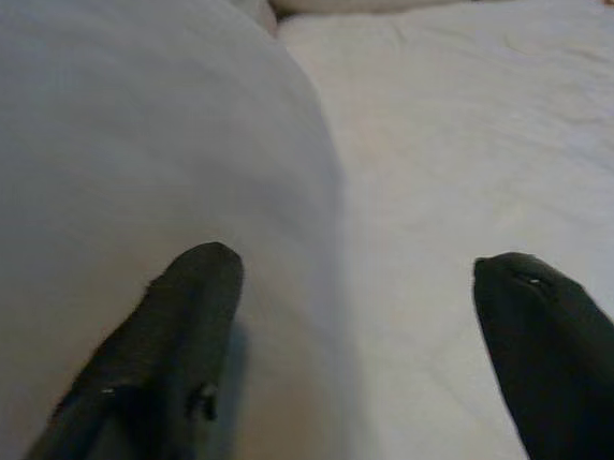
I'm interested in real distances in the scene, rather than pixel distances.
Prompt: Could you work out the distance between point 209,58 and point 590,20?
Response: The distance separating point 209,58 and point 590,20 is roughly 926 mm.

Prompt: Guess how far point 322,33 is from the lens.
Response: In camera coordinates, point 322,33 has a depth of 862 mm.

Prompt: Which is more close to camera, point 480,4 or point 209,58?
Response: Comparing how far point 480,4 and point 209,58 are from the camera, the nearer is point 209,58.

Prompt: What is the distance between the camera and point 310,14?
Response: The photo places point 310,14 at a depth of 987 mm.

